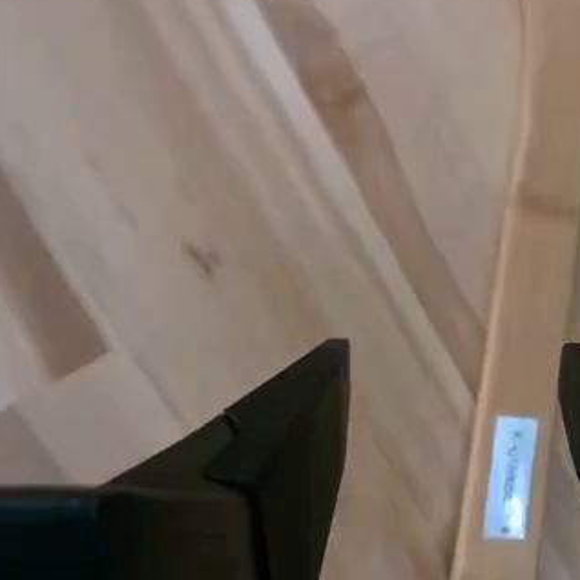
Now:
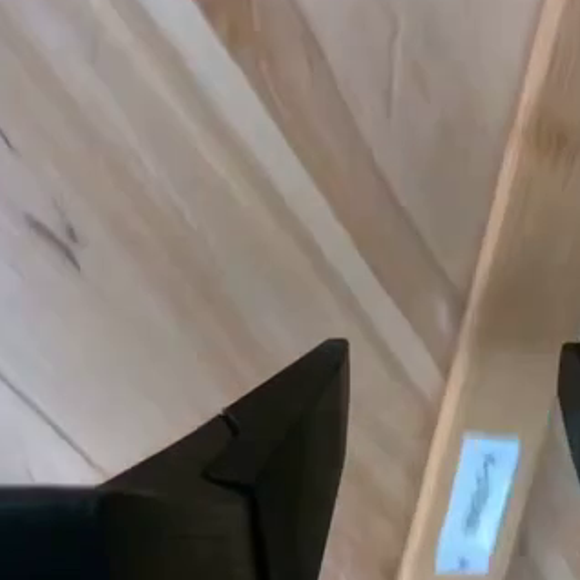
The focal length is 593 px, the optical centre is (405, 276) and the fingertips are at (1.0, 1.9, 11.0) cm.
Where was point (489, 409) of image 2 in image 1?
[513, 392]
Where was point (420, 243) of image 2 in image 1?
[451, 278]
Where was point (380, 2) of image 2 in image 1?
[430, 124]
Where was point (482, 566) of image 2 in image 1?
[520, 531]
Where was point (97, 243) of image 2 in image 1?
[229, 264]
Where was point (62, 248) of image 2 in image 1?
[204, 267]
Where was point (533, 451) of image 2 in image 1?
[548, 432]
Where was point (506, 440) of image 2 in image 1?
[528, 419]
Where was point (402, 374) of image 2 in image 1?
[435, 372]
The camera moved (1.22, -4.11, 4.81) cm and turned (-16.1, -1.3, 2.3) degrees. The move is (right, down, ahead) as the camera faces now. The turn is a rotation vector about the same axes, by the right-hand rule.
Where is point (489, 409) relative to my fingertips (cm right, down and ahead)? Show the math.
Match in image 1: (513, 392)
Lens distortion: small
Without the rotation = (513, 392) rotated by (16.1, 1.3, -2.3) degrees = (527, 219)
Parallax in y = 219 - 409 = -190 px
Pixels from centre = 219 - 276 = -57 px
Depth = (focal length * move down - pixels from centre * move ahead) / parallax = (593 * (-4.11) - (-57) * 4.81) / (-190) = (-2437.23 - (-274.17)) / (-190) = -2163.06 / (-190) = 11.4 cm
Right of the camera = (x - centre x) * depth / focal length = (489 - 405) * 11.4 / 593 = 1.6 cm
Down from the camera = (y - centre y) * depth / focal length = (409 - 276) * 11.4 / 593 = 2.6 cm
Offset = (right, down, depth) - fingertips = (1.6, 2.6, 11.4) - (1.0, 1.9, 11.0) = (0.6, 0.7, 0.4) cm
Between the fingers? yes
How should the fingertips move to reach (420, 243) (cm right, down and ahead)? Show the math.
Match in image 1: (451, 278)
Lens distortion: small
Without the rotation = (451, 278) rotated by (16.1, 1.3, -2.3) degrees = (463, 105)
Parallax in y = 105 - 243 = -138 px
Pixels from centre = 105 - 276 = -171 px
Depth = (focal length * move down - pixels from centre * move ahead) / parallax = (593 * (-4.11) - (-171) * 4.81) / (-138) = (-2437.23 - (-822.51)) / (-138) = -1614.72 / (-138) = 11.7 cm
Right of the camera = (x - centre x) * depth / focal length = (420 - 405) * 11.7 / 593 = 0.3 cm
Down from the camera = (y - centre y) * depth / focal length = (243 - 276) * 11.7 / 593 = -0.7 cm
Offset = (right, down, depth) - fingertips = (0.3, -0.7, 11.7) - (1.0, 1.9, 11.0) = (-0.7, -2.6, 0.7) cm
Between the fingers? no
